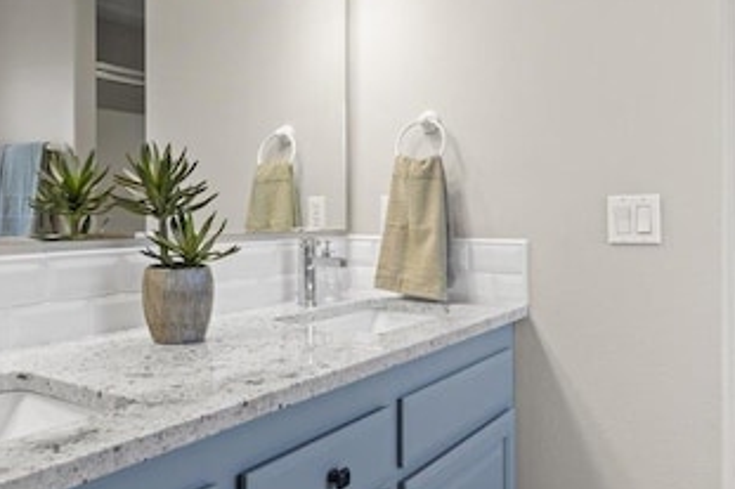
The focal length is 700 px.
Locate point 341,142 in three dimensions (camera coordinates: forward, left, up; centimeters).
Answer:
(212, 8, 31)

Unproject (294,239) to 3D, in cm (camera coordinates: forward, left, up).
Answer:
(200, 21, 2)

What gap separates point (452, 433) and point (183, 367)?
2.09 feet

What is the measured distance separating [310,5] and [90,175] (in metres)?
0.91

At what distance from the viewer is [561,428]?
180 centimetres

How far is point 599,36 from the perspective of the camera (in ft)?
5.57

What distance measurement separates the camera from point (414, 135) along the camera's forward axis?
6.66ft

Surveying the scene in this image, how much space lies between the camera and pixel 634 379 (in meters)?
1.69

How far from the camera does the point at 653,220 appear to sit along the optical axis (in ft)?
5.37

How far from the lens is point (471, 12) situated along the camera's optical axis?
1.89 metres

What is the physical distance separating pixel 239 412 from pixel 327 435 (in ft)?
0.80

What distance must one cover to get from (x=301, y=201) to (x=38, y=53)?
0.86 m

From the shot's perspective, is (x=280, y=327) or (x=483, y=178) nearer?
(x=280, y=327)

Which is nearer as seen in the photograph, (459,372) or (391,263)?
(459,372)

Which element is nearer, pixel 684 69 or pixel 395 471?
pixel 395 471

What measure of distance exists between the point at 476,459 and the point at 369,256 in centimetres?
71

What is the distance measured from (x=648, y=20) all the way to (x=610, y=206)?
1.47 feet

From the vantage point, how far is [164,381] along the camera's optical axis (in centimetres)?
107

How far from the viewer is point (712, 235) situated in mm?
1569

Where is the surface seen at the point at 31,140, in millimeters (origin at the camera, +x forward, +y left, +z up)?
(1316, 629, 198)

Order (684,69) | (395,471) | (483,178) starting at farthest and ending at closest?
(483,178) → (684,69) → (395,471)

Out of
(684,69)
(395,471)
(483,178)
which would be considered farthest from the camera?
(483,178)

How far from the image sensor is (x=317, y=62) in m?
2.05
